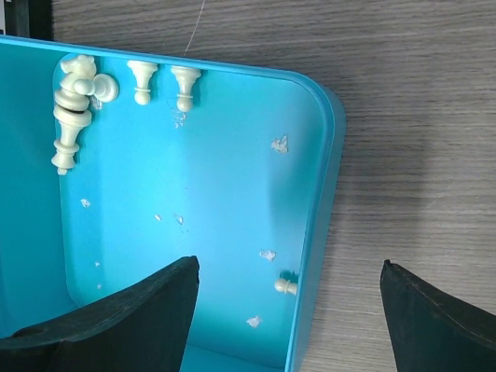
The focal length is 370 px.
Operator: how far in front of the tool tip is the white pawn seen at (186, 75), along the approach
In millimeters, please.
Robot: 103 mm
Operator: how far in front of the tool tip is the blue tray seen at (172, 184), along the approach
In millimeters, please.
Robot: 82 mm
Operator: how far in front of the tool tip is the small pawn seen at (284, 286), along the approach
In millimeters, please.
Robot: 31 mm
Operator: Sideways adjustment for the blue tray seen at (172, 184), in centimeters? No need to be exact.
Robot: Left 7 cm
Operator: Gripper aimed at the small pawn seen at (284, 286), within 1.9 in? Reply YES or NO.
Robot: NO
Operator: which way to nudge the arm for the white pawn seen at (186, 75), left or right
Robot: Left
